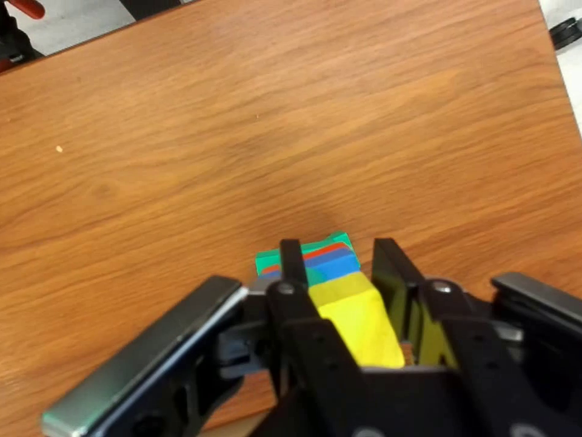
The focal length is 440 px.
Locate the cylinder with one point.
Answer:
(314, 276)

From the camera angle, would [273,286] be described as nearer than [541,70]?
Yes

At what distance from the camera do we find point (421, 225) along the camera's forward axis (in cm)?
37.3

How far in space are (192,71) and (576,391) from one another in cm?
33.0

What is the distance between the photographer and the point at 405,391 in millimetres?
88

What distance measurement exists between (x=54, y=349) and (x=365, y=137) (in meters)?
0.317

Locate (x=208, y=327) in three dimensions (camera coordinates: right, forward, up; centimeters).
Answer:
(-2.1, 10.9, -2.7)

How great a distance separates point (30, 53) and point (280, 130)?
12.28 inches

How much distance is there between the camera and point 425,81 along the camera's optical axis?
0.365 meters

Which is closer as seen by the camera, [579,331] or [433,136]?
[579,331]

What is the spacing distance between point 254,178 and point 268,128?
4.2cm

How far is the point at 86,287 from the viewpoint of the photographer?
14.46 inches

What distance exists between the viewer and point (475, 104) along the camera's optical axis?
36.8cm

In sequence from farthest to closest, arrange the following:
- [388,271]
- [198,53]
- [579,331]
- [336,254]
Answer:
1. [198,53]
2. [336,254]
3. [388,271]
4. [579,331]

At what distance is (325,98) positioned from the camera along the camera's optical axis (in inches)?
14.31

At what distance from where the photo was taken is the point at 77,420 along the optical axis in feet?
0.250

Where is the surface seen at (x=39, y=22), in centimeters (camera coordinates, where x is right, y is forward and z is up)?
(-58.0, 99.9, 45.2)

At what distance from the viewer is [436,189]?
371 millimetres
